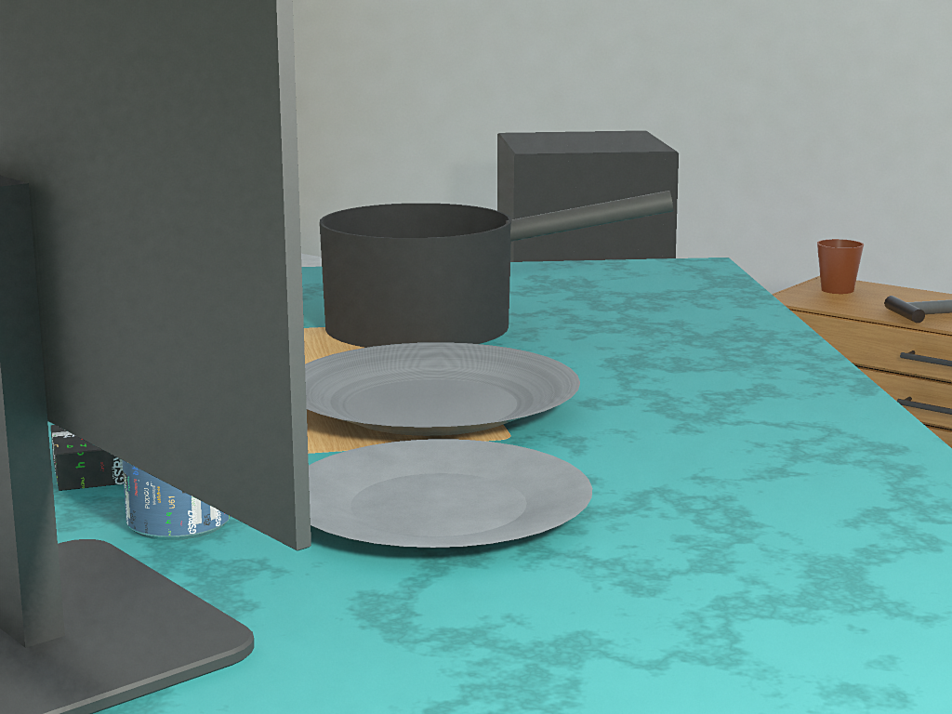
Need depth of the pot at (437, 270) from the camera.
Approximately 1.56m
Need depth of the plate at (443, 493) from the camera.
Approximately 1.18m
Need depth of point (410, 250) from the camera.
Approximately 1.55m
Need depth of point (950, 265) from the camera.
Approximately 4.20m
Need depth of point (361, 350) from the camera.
Approximately 1.49m
